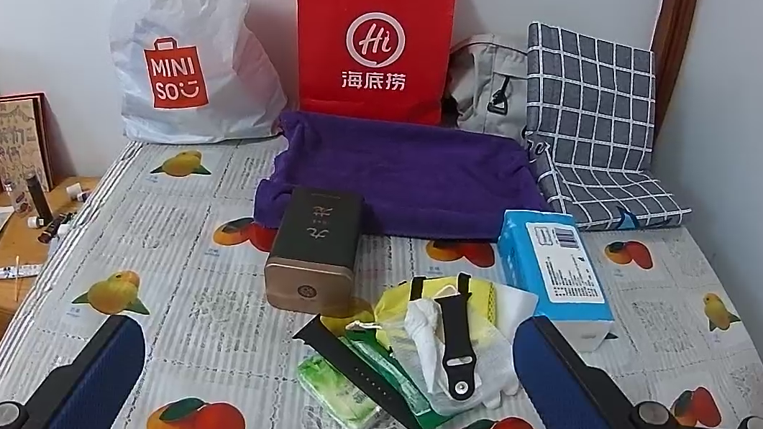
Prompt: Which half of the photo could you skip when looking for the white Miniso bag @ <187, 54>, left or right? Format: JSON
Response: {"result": "right"}

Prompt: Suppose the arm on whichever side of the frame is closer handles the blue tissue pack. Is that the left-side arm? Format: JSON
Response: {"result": "no"}

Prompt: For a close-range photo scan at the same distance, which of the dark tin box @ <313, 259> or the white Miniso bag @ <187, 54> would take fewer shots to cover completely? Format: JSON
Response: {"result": "the dark tin box"}

